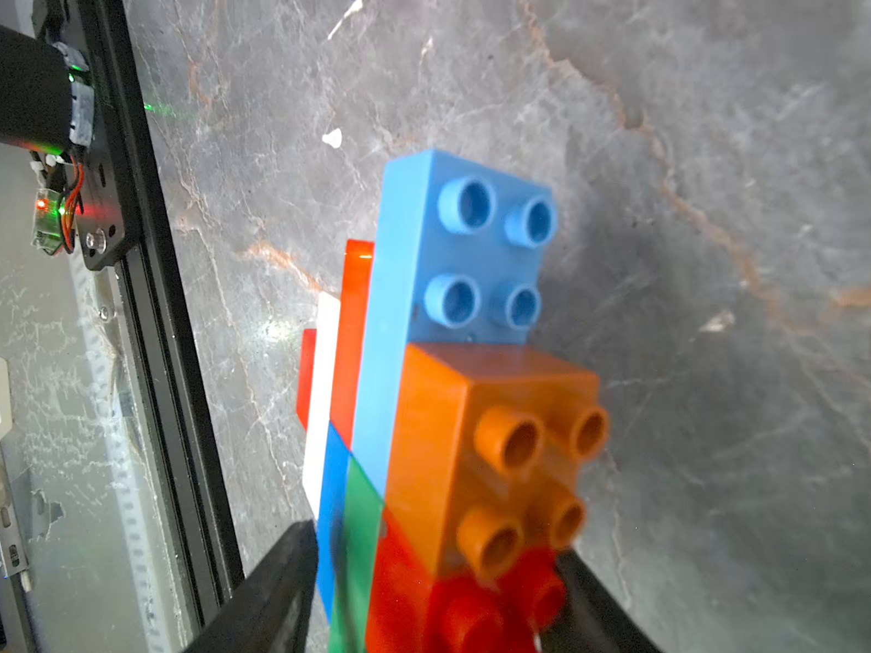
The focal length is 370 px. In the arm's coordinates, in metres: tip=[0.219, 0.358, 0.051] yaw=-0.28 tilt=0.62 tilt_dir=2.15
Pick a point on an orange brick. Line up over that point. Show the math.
Orange brick: pixel (459, 490)
Spot straight below the gripper: (421, 539)
Offset right in the picture ≈ 0.022 m
Offset up in the picture ≈ 0.030 m
Picture right, in the arm's axes = (cos(yaw), sin(yaw)) = (cos(-0.28), sin(-0.28)) = (0.961, -0.276)
Picture up, in the arm's axes = (-sin(yaw), cos(yaw)) = (0.276, 0.961)
Move = offset right * picture right + offset up * picture up = 0.022 * (0.961, -0.276) + 0.030 * (0.276, 0.961) = (0.029, 0.023) m
Target = tip + move = (0.219, 0.358) + (0.029, 0.023) = (0.248, 0.381) m
Length of the move = sqrt(0.029^2 + 0.023^2) = 0.037 m
Lined up before the move (within 0.02 m)? 0.037 >= 0.02, so no
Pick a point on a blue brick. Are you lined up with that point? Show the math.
Blue brick: pixel (467, 223)
Spot straight below the gripper: (421, 539)
Offset right in the picture ≈ 0.018 m
Offset up in the picture ≈ 0.071 m
Picture right, in the arm's axes = (cos(yaw), sin(yaw)) = (cos(-0.28), sin(-0.28)) = (0.961, -0.276)
Picture up, in the arm's axes = (-sin(yaw), cos(yaw)) = (0.276, 0.961)
Move = offset right * picture right + offset up * picture up = 0.018 * (0.961, -0.276) + 0.071 * (0.276, 0.961) = (0.037, 0.063) m
Target = tip + move = (0.219, 0.358) + (0.037, 0.063) = (0.256, 0.421) m
Length of the move = sqrt(0.037^2 + 0.063^2) = 0.073 m
Lined up (within 0.02 m)? 0.073 >= 0.02, so no
